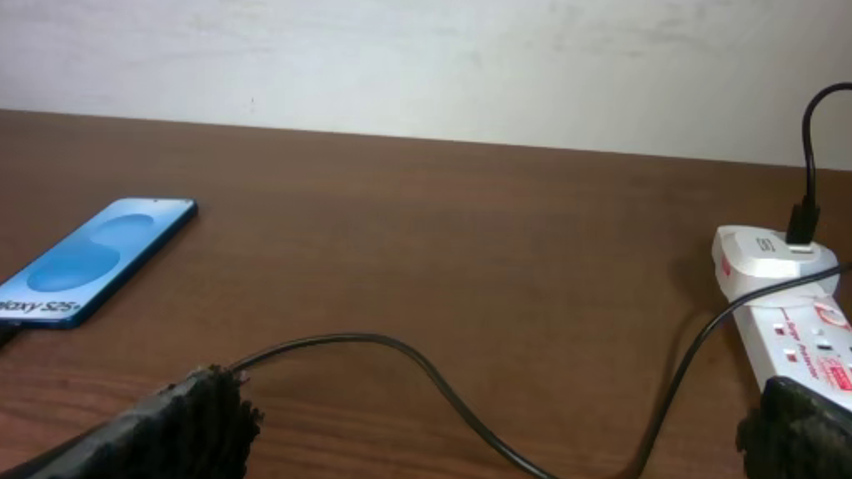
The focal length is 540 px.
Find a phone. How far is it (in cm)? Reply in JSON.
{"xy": [60, 287], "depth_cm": 36.5}
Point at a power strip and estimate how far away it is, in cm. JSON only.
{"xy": [801, 337], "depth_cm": 32.4}
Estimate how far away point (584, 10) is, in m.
0.555
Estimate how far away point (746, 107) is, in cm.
58.3
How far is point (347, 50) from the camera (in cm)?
59.9
